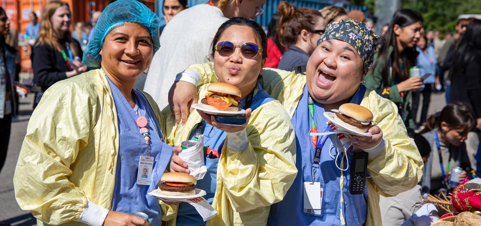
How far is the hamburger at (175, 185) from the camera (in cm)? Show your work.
Opposite edges: (160, 180), (196, 183)
Physical span parallel to the image plane ≈ 19.4 cm
Span in pixels = √((196 - 160)² + (183 - 180)²) = 36 px
Focal length ≈ 400 px
Depth = focal length · physical span / span in pixels = 400 · 19.4 / 36 = 215.6 cm
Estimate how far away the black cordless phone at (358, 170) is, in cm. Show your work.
Opposite edges: (360, 150), (356, 194)
Physical span parallel to the image plane ≈ 26.4 cm
Span in pixels = √((360 - 356)² + (194 - 150)²) = 44 px
Depth = focal length · physical span / span in pixels = 400 · 26.4 / 44 = 240.0 cm
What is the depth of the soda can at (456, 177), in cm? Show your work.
Opposite edges: (457, 166), (452, 187)
Physical span parallel to the image plane ≈ 25.2 cm
Span in pixels = √((457 - 452)² + (187 - 166)²) = 22 px
Depth = focal length · physical span / span in pixels = 400 · 25.2 / 22 = 458.2 cm
